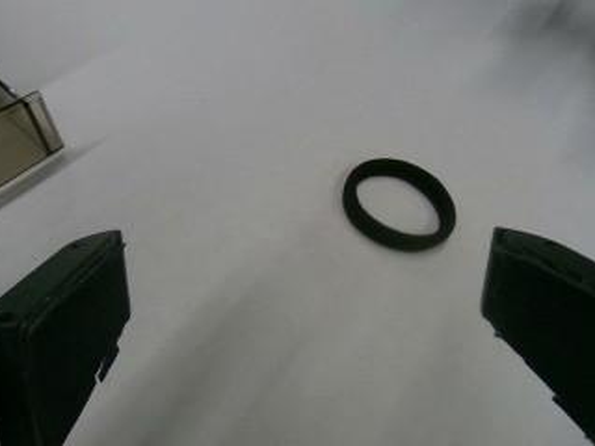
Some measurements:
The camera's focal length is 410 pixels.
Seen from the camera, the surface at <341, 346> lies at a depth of 15 centimetres.
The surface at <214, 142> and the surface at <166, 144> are 2 centimetres apart.
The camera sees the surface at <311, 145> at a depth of 19 centimetres.
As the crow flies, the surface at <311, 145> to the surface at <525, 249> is 12 centimetres.
